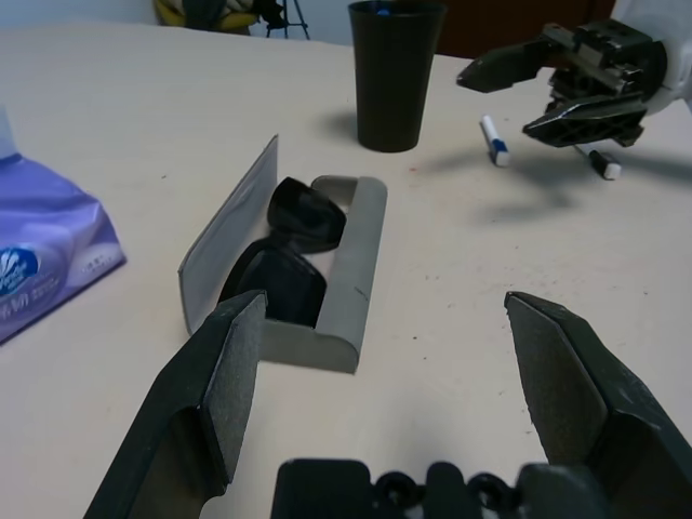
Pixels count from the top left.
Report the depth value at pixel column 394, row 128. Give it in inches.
Depth: 14.9 in.

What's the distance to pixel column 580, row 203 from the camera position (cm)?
The depth is 32.2 cm.

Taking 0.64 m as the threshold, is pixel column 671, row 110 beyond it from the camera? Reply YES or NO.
NO

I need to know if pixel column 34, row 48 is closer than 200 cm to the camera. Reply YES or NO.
YES

